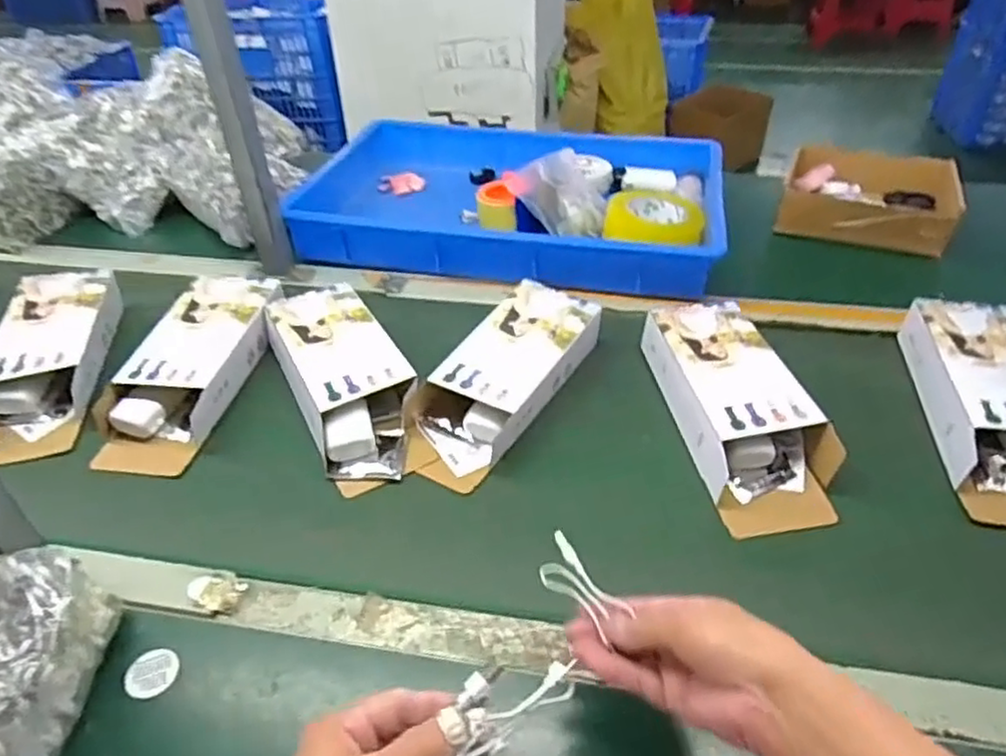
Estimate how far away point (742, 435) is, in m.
0.63
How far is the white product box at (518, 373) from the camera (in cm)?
68.7
